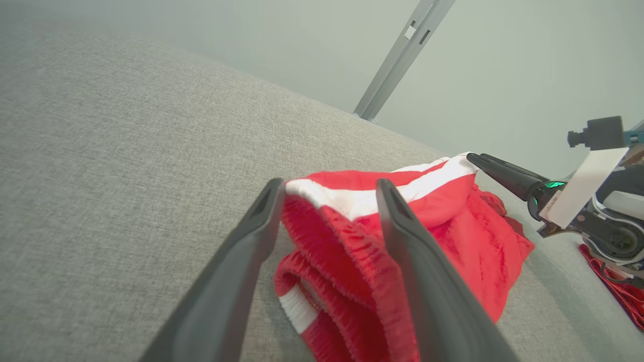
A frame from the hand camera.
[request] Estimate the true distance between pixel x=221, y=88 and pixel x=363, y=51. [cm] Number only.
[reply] 44.6
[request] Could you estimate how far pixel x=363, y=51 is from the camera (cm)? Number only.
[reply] 59.4
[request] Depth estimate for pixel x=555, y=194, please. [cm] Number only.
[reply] 22.9
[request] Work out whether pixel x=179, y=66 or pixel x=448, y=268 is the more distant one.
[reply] pixel x=179, y=66
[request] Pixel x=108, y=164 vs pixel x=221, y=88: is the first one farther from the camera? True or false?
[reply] False.
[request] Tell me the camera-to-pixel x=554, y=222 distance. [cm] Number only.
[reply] 23.0
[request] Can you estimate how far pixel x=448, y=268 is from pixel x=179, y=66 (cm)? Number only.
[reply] 29.4
